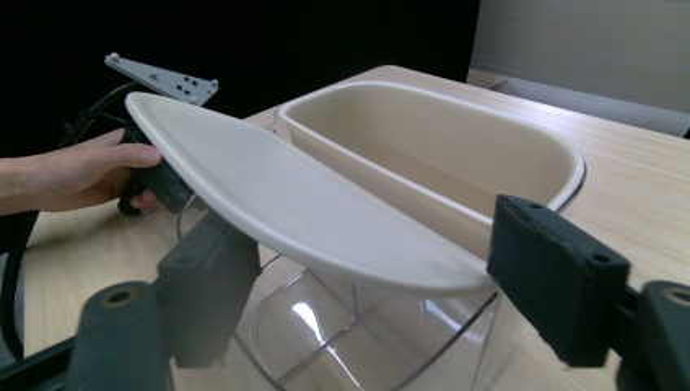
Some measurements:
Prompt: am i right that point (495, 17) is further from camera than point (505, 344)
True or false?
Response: True

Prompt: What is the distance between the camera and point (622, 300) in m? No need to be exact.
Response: Point (622, 300) sits about 0.07 m away.

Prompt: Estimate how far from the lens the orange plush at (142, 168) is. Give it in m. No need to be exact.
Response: I don't see the orange plush anywhere in the frame.

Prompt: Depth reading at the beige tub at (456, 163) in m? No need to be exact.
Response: 0.21 m or so.

